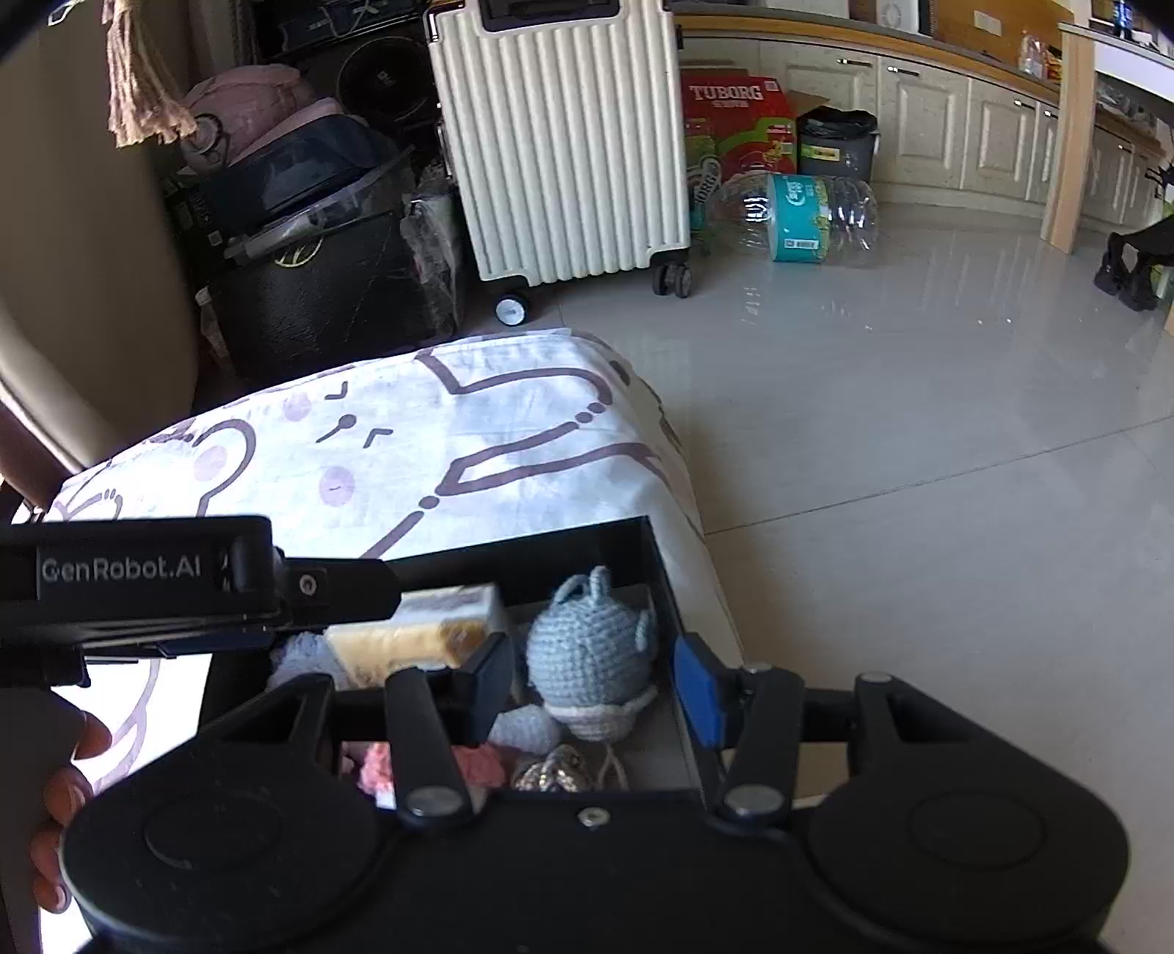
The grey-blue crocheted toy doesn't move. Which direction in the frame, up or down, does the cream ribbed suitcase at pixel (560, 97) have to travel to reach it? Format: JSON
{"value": "down"}
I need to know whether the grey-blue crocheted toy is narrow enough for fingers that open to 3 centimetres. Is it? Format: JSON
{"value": false}
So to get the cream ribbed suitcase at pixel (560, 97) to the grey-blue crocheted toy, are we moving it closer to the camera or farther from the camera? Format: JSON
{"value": "closer"}
